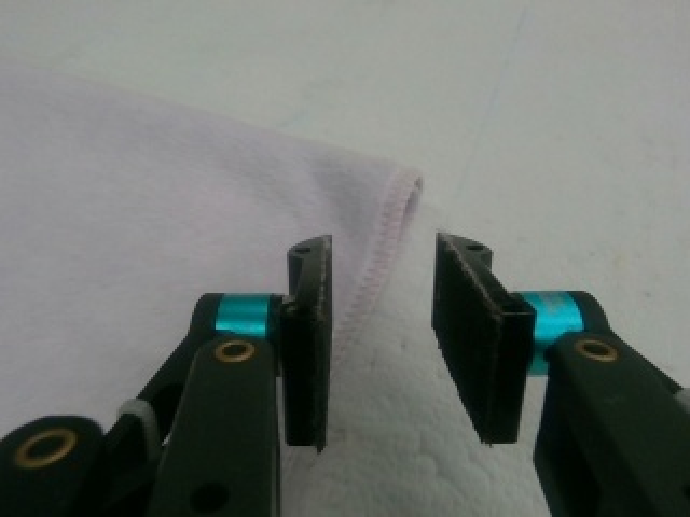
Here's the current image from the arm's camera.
From the viewpoint of this shot, is the surface at x=522, y=35 under 12 centimetres away? True or false?
Answer: False.
which one is more distant the surface at x=197, y=115 or the surface at x=578, y=384
Answer: The surface at x=197, y=115.
How far does the camera sit from the surface at x=639, y=225?
Answer: 15.5 centimetres.
Give me the range from the camera to the surface at x=126, y=87.
Answer: 20.1 centimetres.
What is the Euclidean distance between the surface at x=578, y=384 and the surface at x=197, y=115?
Answer: 17.3 centimetres.
Looking at this photo, what's the depth of the surface at x=281, y=141?
Answer: 17.5 centimetres.
What's the depth of the surface at x=238, y=39 in this frame?
Answer: 22.2 centimetres.
